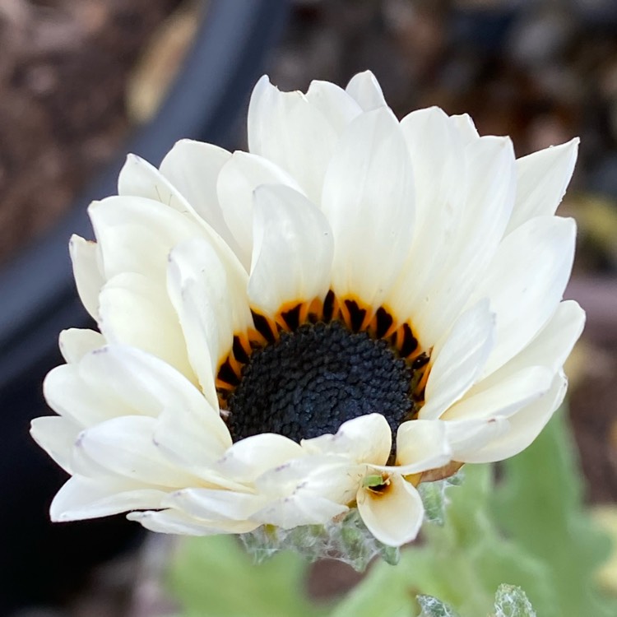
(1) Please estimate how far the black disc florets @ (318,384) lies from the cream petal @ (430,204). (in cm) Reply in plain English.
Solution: I get 2.6 centimetres.
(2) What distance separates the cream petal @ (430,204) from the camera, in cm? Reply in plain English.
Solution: It's 16.5 centimetres away.
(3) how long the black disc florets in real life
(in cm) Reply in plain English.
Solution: I'd guess 2.1 centimetres.
